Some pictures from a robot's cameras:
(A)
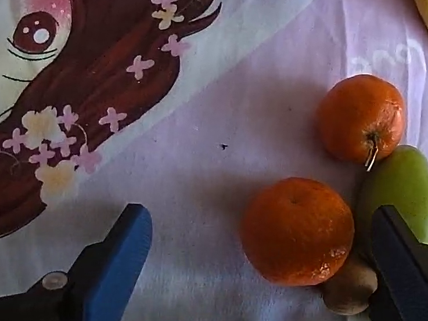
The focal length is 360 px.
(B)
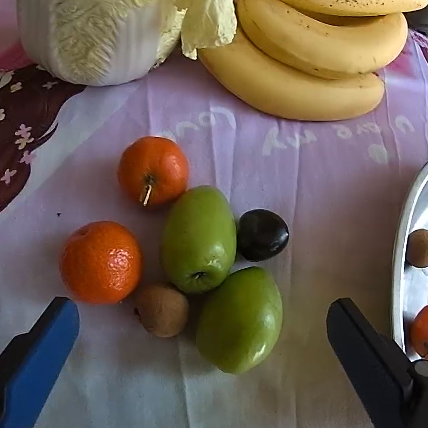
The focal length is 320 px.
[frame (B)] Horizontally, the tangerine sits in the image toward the left.
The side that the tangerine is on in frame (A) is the right.
